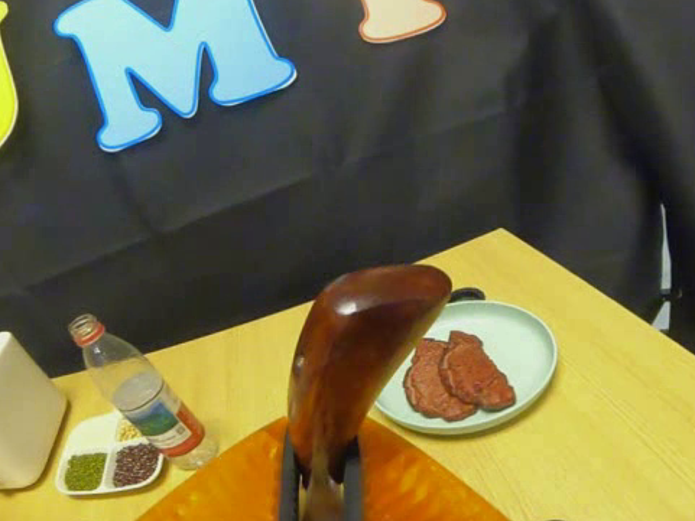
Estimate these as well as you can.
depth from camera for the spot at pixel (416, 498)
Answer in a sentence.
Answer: In this image, the depth of the spot at pixel (416, 498) is roughly 9.7 cm.
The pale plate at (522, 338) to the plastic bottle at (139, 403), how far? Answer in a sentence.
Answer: The estimated distance from the plastic bottle at (139, 403) to the pale plate at (522, 338) is 39.6 cm.
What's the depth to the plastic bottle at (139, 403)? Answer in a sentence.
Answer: In this image, the depth of the plastic bottle at (139, 403) is roughly 39.6 cm.
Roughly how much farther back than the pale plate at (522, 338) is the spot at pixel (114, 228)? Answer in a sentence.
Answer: The extra depth of the spot at pixel (114, 228) over the pale plate at (522, 338) is 26.6 cm.
